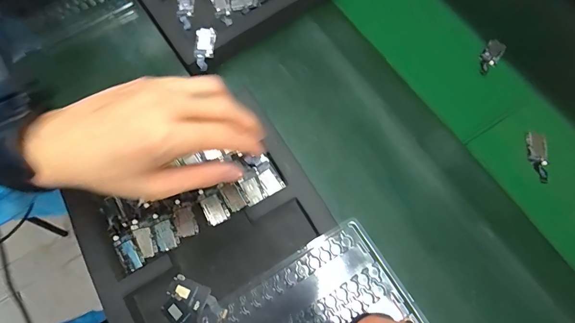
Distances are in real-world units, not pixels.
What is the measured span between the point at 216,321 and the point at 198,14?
0.36 m

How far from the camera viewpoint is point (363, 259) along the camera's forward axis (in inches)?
12.47

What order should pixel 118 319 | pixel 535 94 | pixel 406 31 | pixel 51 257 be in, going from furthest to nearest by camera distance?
pixel 51 257
pixel 406 31
pixel 535 94
pixel 118 319

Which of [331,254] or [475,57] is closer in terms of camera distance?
[331,254]

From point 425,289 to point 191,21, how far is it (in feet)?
1.37

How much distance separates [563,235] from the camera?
0.36 meters

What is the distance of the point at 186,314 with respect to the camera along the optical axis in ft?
1.05

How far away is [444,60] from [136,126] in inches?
15.24

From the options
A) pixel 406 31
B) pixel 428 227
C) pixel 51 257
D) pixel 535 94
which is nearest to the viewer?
pixel 428 227

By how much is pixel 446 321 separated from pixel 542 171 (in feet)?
0.66

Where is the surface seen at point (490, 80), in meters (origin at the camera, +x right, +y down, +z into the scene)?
(0.249, -0.100, 0.428)

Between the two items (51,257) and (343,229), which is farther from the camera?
(51,257)

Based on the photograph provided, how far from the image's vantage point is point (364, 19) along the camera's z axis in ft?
1.55

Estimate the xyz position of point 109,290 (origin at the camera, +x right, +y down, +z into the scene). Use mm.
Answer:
(-158, 114, 309)

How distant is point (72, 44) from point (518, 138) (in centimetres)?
56.2

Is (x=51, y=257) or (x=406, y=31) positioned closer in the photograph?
(x=406, y=31)

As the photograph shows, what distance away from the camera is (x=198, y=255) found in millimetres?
347

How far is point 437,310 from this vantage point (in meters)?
0.34

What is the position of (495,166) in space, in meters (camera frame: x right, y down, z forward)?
(0.234, 0.005, 0.390)

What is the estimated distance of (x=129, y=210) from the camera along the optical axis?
1.174 feet

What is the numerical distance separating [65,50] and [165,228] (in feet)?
0.95

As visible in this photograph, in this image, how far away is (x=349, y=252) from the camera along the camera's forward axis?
0.32 meters

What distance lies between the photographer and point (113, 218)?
0.36 meters
